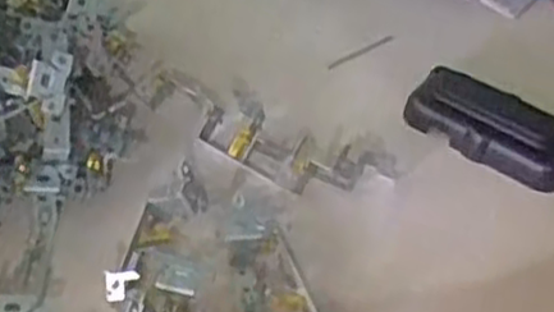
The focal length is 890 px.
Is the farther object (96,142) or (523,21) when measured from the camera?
(523,21)

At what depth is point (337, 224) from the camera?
0.492 m

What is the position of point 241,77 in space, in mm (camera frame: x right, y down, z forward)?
(-23, -51, 581)

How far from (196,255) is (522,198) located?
19.7 cm

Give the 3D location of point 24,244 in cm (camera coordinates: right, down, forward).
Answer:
(-13.0, 4.6, 45.8)

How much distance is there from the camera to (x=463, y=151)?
1.785 feet

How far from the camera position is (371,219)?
0.500 meters

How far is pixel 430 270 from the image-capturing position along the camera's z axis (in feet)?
1.536

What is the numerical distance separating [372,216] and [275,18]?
205mm

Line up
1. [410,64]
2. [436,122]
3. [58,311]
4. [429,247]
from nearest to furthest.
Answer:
[58,311]
[429,247]
[436,122]
[410,64]

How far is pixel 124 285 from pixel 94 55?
0.154 m

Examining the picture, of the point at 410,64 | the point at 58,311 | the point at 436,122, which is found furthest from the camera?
the point at 410,64

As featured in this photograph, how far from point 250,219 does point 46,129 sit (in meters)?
0.116

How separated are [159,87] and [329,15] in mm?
174

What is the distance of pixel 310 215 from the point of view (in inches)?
19.32

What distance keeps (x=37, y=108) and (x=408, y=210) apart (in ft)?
0.691

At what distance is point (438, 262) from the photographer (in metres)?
0.472

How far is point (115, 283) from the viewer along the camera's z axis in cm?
42.1

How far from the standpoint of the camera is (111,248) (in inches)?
18.11

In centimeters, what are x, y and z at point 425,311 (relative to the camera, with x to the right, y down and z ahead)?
(7.5, 7.9, 45.0)

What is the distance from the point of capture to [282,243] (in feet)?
1.519

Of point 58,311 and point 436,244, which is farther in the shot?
point 436,244

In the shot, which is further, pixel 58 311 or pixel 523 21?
pixel 523 21
